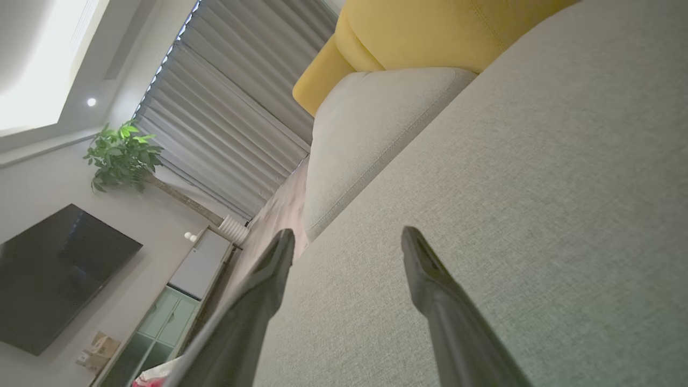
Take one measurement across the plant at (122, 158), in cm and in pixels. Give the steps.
Physical size ≈ 69.1 cm
Endpoints: (122, 185), (123, 123)
Size in pixels = √((123 − 122)² + (185 − 123)²) = 62 px
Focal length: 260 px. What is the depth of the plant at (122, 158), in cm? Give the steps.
Depth = focal length × physical size ÷ size in pixels = 260 × 69.1 ÷ 62 = 289.8 cm
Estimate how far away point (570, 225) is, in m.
0.156
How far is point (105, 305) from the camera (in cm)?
207.8
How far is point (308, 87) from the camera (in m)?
2.614
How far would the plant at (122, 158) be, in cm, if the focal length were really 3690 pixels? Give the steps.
Depth = focal length × physical size ÷ size in pixels = 3690 × 69.1 ÷ 62 = 4112.6 cm
